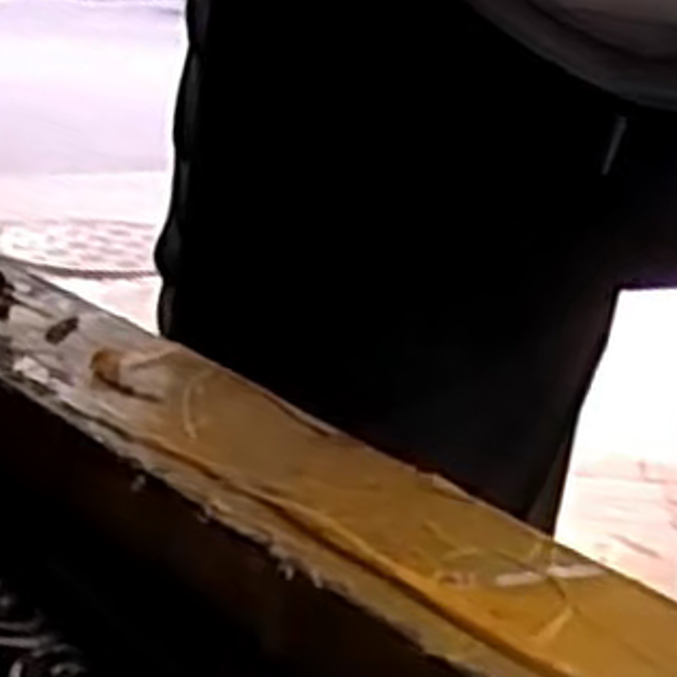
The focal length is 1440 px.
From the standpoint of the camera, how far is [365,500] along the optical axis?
0.30 meters

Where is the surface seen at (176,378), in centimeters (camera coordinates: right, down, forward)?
(-4.0, 1.0, 35.3)

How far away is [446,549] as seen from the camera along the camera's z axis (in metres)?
0.28

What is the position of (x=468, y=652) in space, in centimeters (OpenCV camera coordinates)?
(2.1, 5.2, 24.0)

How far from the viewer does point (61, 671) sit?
0.28 m

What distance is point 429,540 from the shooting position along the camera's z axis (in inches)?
11.11

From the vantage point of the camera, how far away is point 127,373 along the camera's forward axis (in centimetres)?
35.6

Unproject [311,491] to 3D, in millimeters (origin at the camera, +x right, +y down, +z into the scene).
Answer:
(-6, 31, 295)

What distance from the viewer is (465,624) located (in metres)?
0.25

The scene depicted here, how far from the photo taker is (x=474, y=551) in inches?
10.93

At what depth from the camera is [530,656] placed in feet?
0.79

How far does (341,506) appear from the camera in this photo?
0.958 ft
